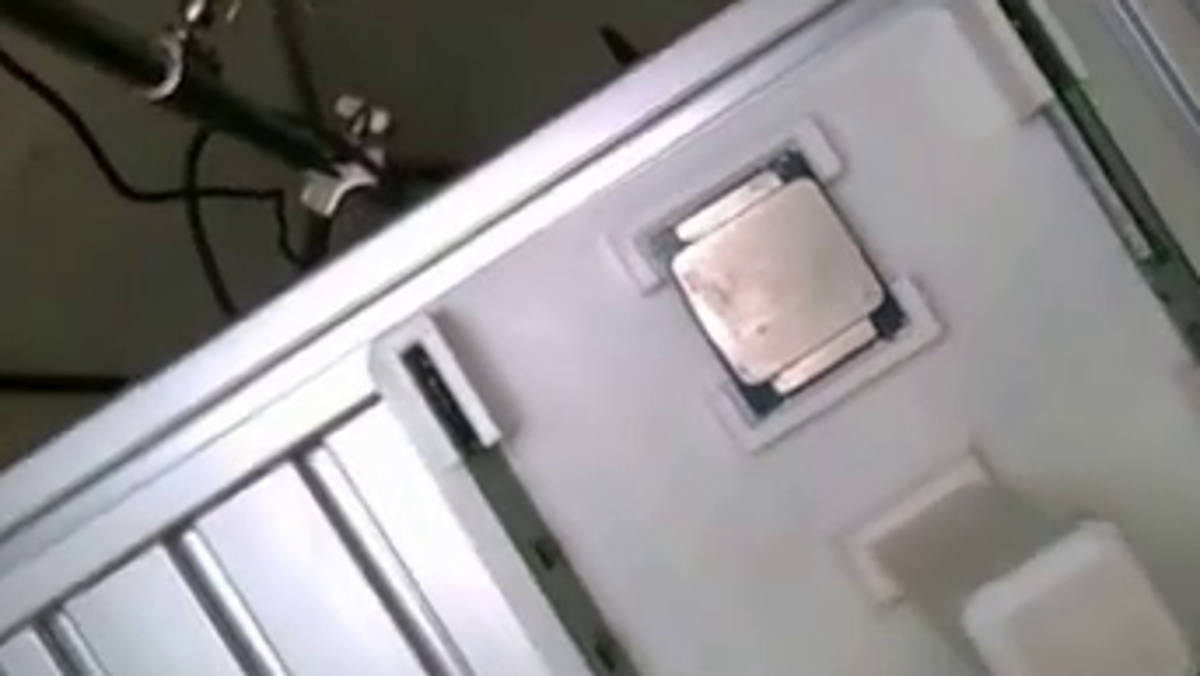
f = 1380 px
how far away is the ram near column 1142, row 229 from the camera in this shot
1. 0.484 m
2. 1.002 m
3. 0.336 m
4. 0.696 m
3
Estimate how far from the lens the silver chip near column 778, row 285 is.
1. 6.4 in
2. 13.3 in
2
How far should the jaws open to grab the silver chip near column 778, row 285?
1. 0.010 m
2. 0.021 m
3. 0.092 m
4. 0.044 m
4
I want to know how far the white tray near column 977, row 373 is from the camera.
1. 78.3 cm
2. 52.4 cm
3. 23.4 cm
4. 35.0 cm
4
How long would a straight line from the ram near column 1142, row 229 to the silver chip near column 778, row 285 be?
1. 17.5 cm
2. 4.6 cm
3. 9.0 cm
3
